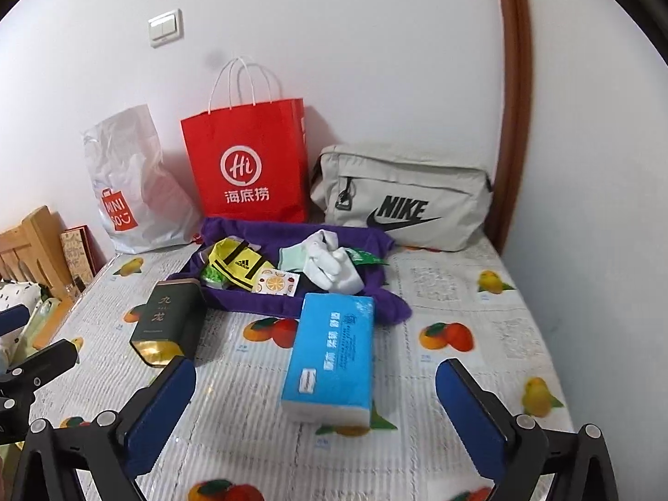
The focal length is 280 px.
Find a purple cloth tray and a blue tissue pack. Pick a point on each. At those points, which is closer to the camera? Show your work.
Purple cloth tray: pixel (273, 236), depth ≈ 56.0 cm
Blue tissue pack: pixel (329, 372), depth ≈ 27.1 cm
Comparison: 27.1 < 56.0
Closer: blue tissue pack
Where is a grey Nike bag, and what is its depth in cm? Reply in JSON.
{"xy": [429, 200], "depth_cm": 48.0}
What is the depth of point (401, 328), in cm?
37.9
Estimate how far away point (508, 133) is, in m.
0.49
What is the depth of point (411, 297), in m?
0.43
